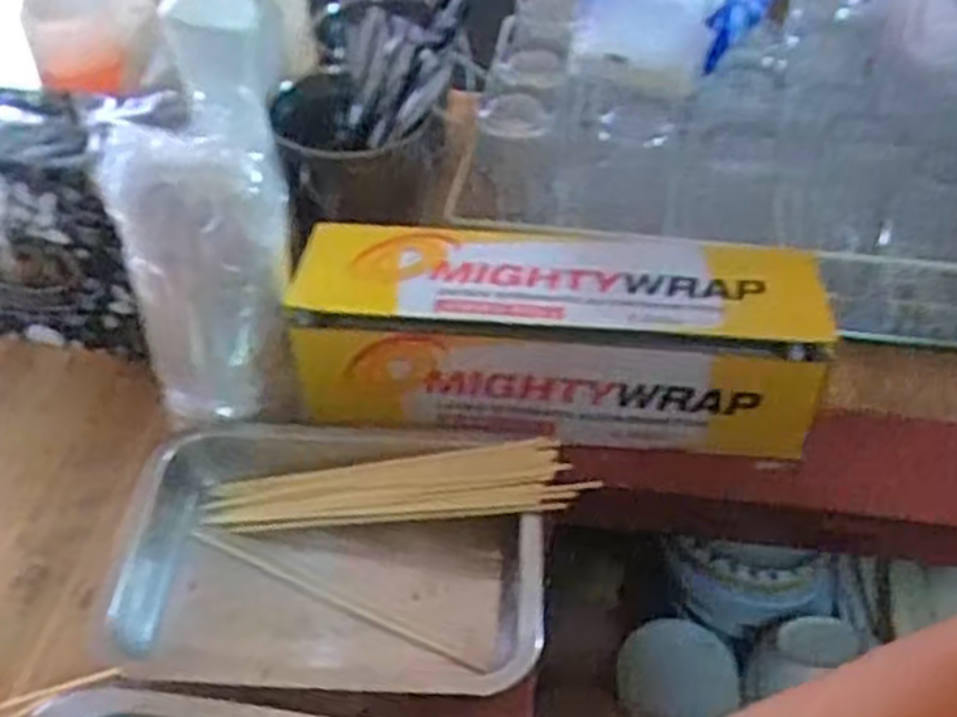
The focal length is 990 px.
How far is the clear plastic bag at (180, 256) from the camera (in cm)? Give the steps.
Edge pixels: (117, 110), (198, 420)
Actual size ≈ 20.6 cm
Size in pixels = √((198 − 117)² + (420 − 110)²) = 320 px
Depth = focal length × actual size ÷ size in pixels = 990 × 20.6 ÷ 320 = 63.7 cm
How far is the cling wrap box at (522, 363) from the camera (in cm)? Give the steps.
Edge pixels: (289, 318), (830, 356)
Actual size ≈ 38.8 cm
Size in pixels = √((830 − 289)² + (356 − 318)²) = 542 px
Depth = focal length × actual size ÷ size in pixels = 990 × 38.8 ÷ 542 = 70.9 cm
